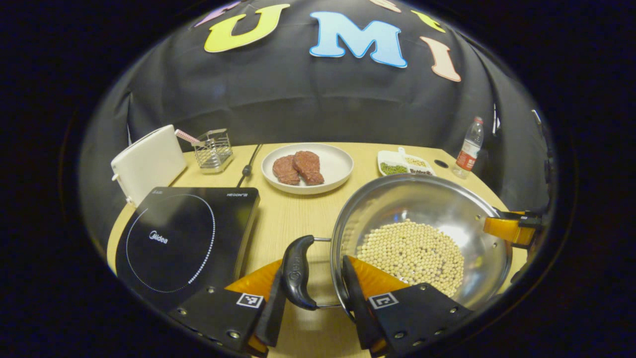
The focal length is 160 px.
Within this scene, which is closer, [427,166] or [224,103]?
[427,166]

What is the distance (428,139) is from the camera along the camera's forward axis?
58.4 cm

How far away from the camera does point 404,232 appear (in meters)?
0.21

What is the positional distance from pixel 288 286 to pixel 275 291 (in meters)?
0.01

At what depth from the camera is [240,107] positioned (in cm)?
46.2

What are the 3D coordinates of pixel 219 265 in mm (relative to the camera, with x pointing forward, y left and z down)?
(125, 105, 102)

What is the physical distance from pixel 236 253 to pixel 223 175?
29.8 cm

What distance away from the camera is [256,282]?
0.290 ft

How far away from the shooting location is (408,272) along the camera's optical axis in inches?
5.83

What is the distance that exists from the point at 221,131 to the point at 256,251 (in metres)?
0.41

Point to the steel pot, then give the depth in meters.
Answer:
[407, 204], 0.229 meters

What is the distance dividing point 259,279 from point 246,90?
589mm

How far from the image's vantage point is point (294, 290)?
88mm

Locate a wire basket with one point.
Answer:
(213, 149)

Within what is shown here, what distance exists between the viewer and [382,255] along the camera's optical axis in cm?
17.8

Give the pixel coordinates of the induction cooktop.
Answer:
(184, 239)

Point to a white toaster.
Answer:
(148, 163)

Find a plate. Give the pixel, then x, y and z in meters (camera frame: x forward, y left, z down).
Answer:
(338, 164), at (0.402, -0.054, -0.052)

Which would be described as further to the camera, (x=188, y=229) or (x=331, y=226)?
(x=331, y=226)

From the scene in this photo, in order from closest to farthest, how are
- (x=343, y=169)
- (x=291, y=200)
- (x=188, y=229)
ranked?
(x=188, y=229) < (x=291, y=200) < (x=343, y=169)

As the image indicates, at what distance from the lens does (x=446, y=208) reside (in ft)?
0.68

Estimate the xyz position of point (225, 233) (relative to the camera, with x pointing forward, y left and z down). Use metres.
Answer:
(0.164, 0.113, 0.072)
